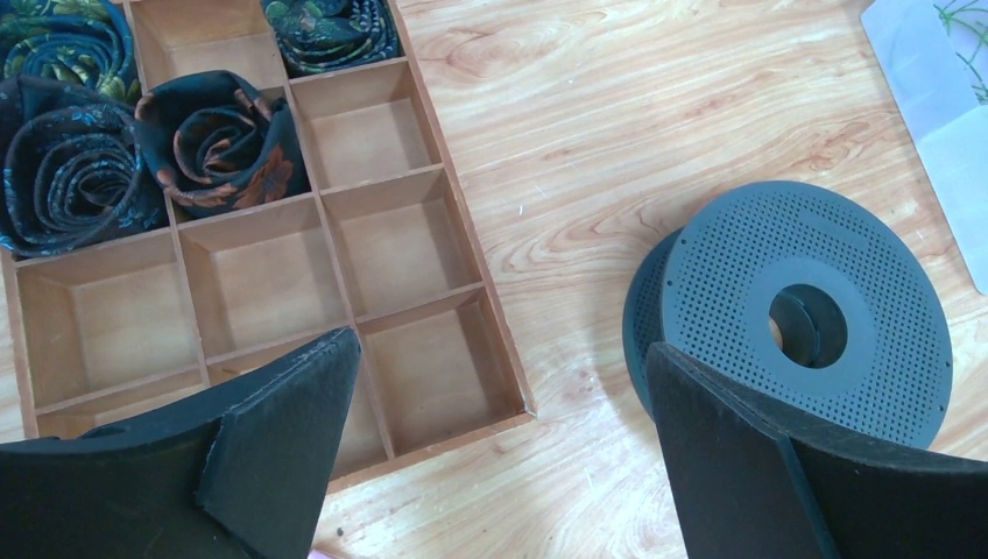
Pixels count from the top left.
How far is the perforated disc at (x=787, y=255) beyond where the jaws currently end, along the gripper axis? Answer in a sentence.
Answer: Projected onto the approach axis, the distance from the fingertips to the perforated disc at (x=787, y=255) comes to 14.6 cm.
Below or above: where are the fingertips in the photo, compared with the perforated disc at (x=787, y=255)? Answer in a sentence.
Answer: The fingertips appear below the perforated disc at (x=787, y=255) in the photo.
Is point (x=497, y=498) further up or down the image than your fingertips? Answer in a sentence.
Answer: In the image, point (x=497, y=498) appears further down.
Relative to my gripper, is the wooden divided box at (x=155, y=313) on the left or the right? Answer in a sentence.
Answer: In this image, the wooden divided box sits on the gripper's left.
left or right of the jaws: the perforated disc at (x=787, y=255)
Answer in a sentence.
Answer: To reach the perforated disc at (x=787, y=255), the hand has to go right.
